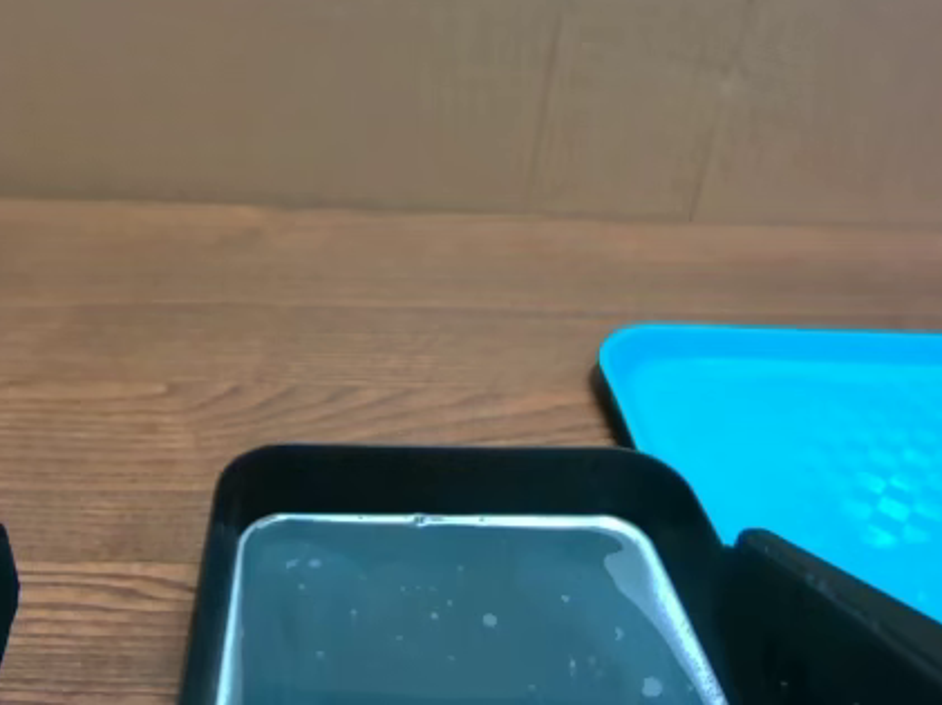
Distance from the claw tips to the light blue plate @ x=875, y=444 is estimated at 38.6 cm.
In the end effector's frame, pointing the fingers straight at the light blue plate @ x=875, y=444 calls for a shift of 26.3 cm to the right and 15.8 cm down.
